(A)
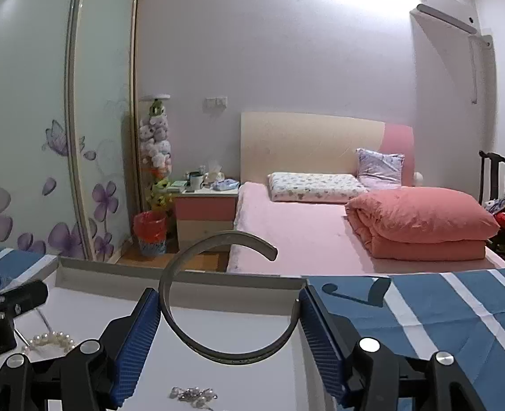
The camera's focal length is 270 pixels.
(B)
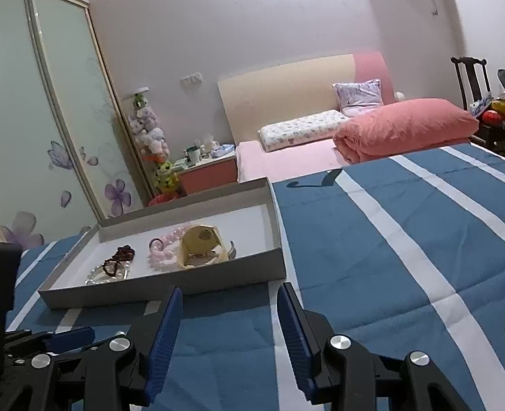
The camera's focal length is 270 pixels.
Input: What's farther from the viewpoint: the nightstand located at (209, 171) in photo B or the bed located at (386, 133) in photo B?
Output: I think the nightstand.
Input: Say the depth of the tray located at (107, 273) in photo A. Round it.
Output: Somewhere near 0.3 m.
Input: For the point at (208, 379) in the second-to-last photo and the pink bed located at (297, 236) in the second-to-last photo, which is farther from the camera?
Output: Probably the pink bed located at (297, 236) in the second-to-last photo.
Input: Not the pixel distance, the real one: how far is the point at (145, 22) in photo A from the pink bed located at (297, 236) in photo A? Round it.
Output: approx 2.1 m
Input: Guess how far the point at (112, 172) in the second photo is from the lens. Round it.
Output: About 1.8 m.
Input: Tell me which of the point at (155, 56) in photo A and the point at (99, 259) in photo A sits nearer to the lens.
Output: The point at (99, 259) in photo A is in front.
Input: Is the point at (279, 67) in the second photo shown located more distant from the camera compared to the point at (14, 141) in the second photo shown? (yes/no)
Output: yes
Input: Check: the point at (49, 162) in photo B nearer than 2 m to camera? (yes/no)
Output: yes
